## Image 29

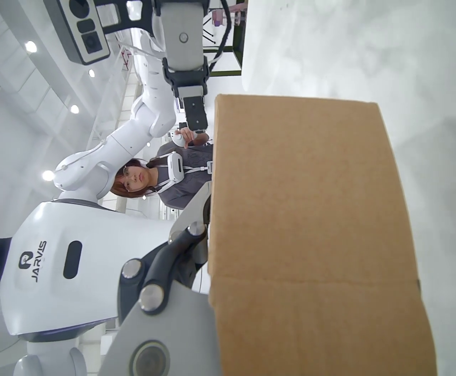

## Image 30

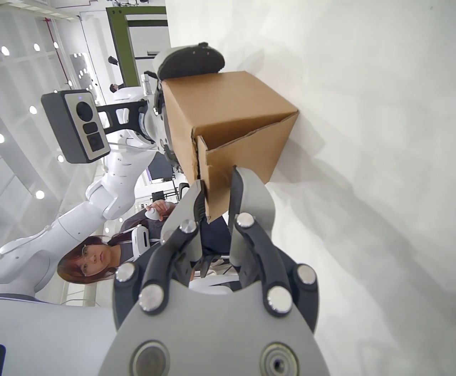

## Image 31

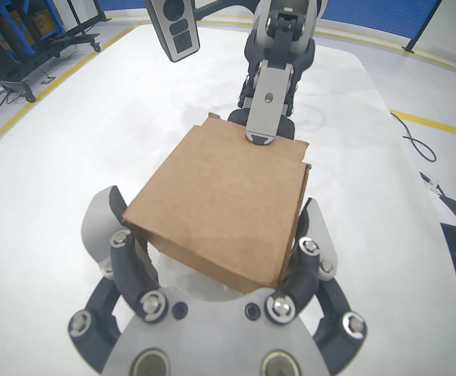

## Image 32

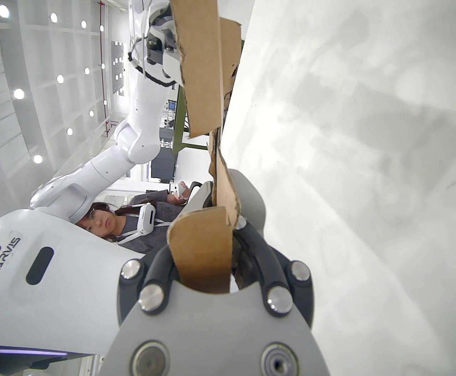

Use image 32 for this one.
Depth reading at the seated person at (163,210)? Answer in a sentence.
Looking through the camera, the seated person at (163,210) is about 38.3in away.

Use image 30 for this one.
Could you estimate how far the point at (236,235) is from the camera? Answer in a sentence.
The scene depth at the point at (236,235) is 3.3in.

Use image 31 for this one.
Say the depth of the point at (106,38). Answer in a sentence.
The distance between the camera and the point at (106,38) comes out to 79.4in.

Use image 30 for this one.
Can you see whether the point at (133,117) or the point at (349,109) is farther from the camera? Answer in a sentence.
Seen from the camera, of the point at (133,117) and the point at (349,109) the further one is the point at (133,117).

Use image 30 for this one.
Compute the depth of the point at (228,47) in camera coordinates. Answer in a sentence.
The distance between the camera and the point at (228,47) comes out to 7.2in.

